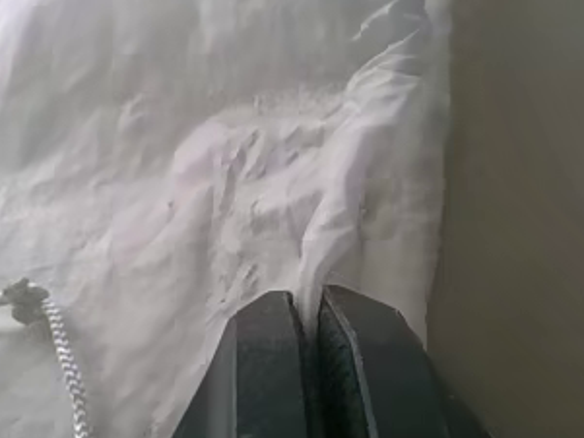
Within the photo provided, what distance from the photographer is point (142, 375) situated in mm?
122

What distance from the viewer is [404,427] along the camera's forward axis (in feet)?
0.215

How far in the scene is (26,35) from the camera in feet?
0.618

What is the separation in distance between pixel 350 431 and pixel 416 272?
0.045m

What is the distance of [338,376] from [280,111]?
8.4 cm

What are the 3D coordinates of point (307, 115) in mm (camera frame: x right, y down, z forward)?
(3, -19, 146)

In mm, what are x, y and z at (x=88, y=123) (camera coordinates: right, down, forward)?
(-46, -22, 175)

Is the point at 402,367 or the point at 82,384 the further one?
the point at 82,384

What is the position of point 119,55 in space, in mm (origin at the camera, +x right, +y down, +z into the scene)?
(-40, -37, 177)

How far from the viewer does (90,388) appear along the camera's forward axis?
126mm

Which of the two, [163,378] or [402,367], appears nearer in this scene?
[402,367]

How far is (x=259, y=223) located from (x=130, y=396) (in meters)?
0.035

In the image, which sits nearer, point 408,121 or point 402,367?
point 402,367

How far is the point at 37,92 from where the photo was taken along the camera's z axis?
18.3cm

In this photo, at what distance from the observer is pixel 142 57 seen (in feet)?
0.573

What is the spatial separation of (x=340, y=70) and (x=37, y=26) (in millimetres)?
83

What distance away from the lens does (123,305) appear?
5.40 inches

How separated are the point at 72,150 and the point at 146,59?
26mm

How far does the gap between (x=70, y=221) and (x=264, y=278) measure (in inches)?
2.35

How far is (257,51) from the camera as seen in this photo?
161mm

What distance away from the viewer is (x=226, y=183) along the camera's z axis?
0.144 m
